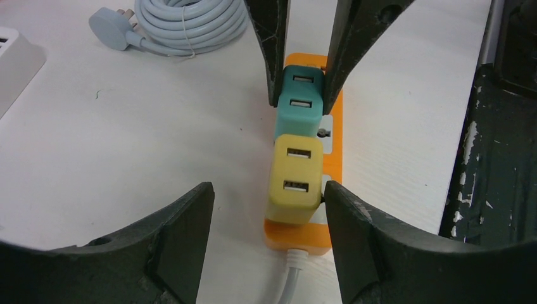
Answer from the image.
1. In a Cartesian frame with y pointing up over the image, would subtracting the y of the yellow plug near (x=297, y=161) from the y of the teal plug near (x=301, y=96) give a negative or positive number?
Positive
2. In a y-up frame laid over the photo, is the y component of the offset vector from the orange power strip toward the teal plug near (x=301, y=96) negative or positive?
Positive
